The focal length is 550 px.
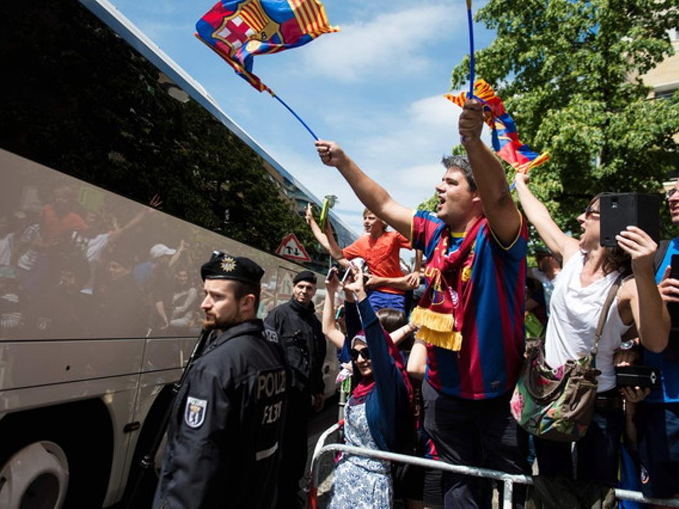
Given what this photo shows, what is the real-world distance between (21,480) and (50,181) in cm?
174

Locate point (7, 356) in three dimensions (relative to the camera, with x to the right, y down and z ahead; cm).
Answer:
(-178, 55, 290)

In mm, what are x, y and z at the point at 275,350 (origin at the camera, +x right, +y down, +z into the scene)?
(-303, 456, 2601)

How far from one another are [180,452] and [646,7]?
48.7 ft

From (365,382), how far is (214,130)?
3.11 m

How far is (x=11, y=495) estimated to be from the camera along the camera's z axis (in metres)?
3.05

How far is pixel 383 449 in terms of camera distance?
9.46 ft

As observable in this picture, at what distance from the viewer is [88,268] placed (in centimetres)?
351

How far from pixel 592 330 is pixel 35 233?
2974 mm

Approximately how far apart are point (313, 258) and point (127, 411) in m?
5.25

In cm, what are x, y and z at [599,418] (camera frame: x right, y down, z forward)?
(115, 73, 246)

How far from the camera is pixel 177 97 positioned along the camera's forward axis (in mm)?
4587

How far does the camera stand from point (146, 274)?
4.14m

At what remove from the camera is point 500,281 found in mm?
2368

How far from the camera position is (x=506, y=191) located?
217 centimetres

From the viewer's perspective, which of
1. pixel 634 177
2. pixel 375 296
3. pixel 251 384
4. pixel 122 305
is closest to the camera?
pixel 251 384

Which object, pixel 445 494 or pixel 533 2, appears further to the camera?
pixel 533 2

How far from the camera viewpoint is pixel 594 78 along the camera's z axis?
1303cm

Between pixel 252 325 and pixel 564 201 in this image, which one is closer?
pixel 252 325

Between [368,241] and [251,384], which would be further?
[368,241]

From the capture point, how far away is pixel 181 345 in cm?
472

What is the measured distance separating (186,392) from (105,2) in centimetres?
294

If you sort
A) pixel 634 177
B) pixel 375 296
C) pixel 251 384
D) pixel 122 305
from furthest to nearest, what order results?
pixel 634 177 > pixel 375 296 > pixel 122 305 > pixel 251 384
